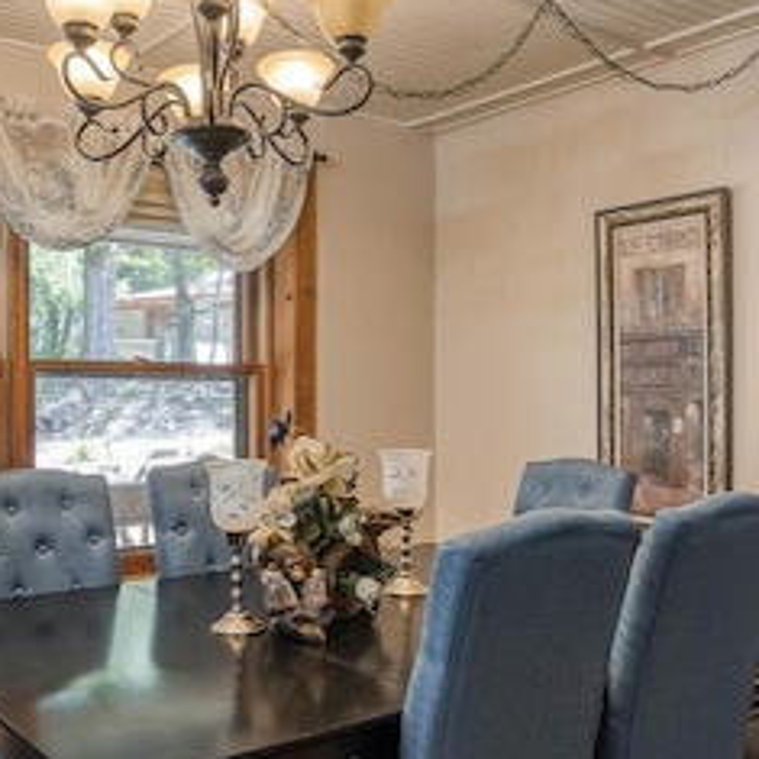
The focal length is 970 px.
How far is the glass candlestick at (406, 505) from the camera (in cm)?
222.9
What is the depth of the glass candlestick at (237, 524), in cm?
198.6
